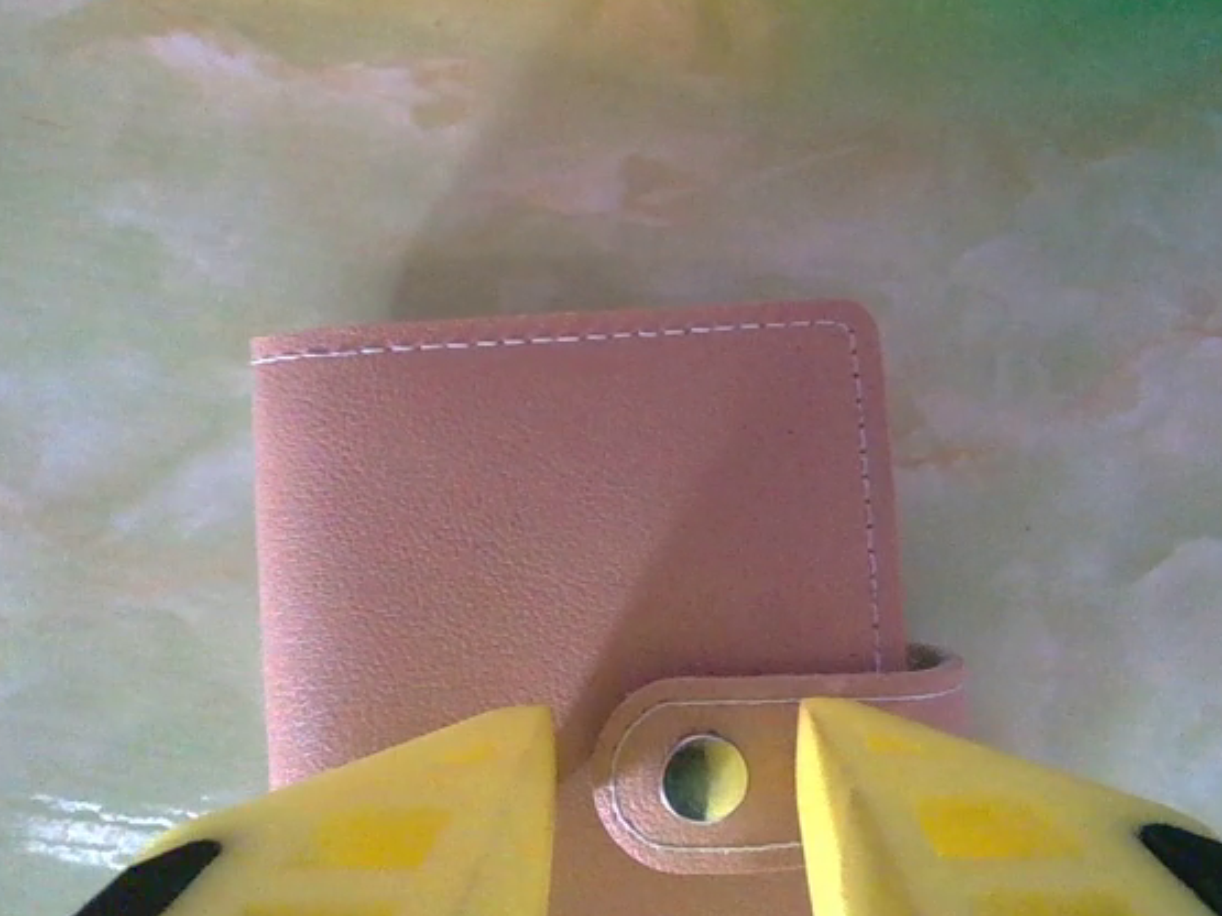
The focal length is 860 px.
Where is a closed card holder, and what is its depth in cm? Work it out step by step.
Pixel: (569, 518)
Endpoints: (263, 646), (901, 613)
Apparent size = √((901 − 263)² + (646 − 613)²) = 639 px
Actual size ≈ 7.1 cm
Depth = focal length × actual size ÷ apparent size = 860 × 7.1 ÷ 639 = 9.6 cm
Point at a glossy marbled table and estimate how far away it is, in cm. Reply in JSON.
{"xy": [1097, 430], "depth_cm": 11.9}
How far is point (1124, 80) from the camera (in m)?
0.120
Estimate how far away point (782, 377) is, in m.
0.096
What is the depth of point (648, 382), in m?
0.094
